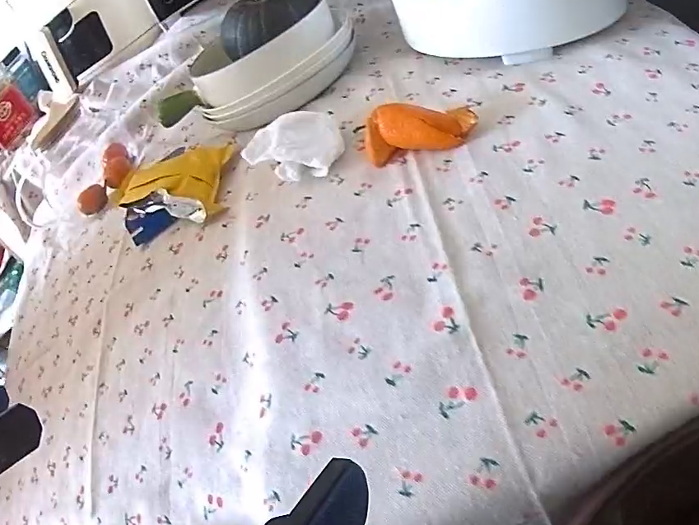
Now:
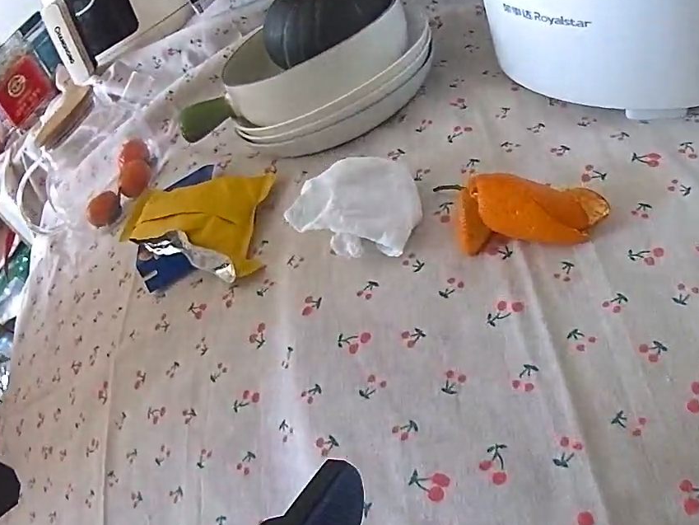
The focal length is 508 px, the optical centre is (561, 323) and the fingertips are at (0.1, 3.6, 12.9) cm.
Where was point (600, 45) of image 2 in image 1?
[473, 9]
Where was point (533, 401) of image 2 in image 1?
[415, 246]
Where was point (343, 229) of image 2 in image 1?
[285, 158]
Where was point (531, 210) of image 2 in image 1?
[417, 125]
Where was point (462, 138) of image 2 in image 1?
[376, 96]
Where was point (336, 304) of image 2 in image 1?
[280, 215]
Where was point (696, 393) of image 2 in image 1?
[536, 224]
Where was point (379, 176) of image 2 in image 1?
[310, 122]
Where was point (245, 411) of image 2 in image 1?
[212, 304]
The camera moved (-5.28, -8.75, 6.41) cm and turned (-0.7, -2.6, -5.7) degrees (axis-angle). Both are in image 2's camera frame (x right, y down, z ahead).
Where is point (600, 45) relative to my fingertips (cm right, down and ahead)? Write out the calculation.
In image 1: (473, 9)
Lens distortion: too large to triangulate
Estimated depth ≈ 26.5 cm
Right of the camera ≈ 2.3 cm
Down from the camera ≈ -16.3 cm
From the fingertips = (right, down, depth) − fingertips = (2.3, -16.3, 26.5) − (0.1, 3.6, 12.9) = (2.2, -19.9, 13.6) cm
Between the fingers? no
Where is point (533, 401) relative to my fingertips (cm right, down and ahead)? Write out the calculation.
In image 1: (415, 246)
Lens distortion: small
Corrected for the turn = (415, 246) rotated by (0.7, 2.6, 5.7) degrees = (448, 228)
Disparity in y = 228 − 401 = -173 px
Pixels from centre = 228 − 323 = -95 px
Depth = (focal length × move down − pixels from centre × move ahead) ÷ disparity = (508 × (-8.75) − (-95) × 6.41) ÷ (-173) = (-4445 − (-608.95)) ÷ (-173) = -3836.05 ÷ (-173) = 22.2 cm
Right of the camera = (x − centre x) × depth ÷ focal length = (533 − 561) × 22.2 ÷ 508 = -1.2 cm
Down from the camera = (y − centre y) × depth ÷ focal length = (401 − 323) × 22.2 ÷ 508 = 3.4 cm
From the fingertips = (right, down, depth) − fingertips = (-1.2, 3.4, 22.2) − (0.1, 3.6, 12.9) = (-1.3, -0.2, 9.3) cm
Between the fingers? no
